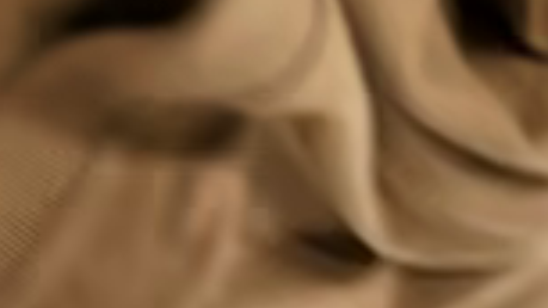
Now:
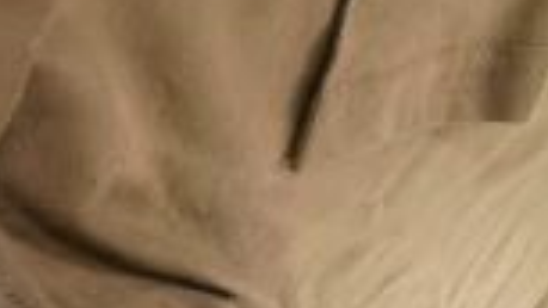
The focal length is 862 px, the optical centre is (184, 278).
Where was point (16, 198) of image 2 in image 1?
out of view
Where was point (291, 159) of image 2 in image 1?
out of view
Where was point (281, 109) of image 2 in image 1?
out of view
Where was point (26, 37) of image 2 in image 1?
out of view
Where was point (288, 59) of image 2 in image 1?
out of view
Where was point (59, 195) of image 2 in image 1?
out of view
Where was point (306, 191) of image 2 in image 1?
out of view
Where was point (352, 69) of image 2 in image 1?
out of view
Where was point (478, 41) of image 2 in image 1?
out of view
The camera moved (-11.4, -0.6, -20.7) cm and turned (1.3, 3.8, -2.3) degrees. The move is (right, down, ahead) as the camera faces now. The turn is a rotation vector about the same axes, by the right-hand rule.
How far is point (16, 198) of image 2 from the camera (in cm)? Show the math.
In image 1: out of view, so can't triangulate
Depth by eye ≈ 16.0 cm
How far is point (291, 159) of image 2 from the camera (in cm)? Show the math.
In image 1: out of view, so can't triangulate
Depth by eye ≈ 22.1 cm
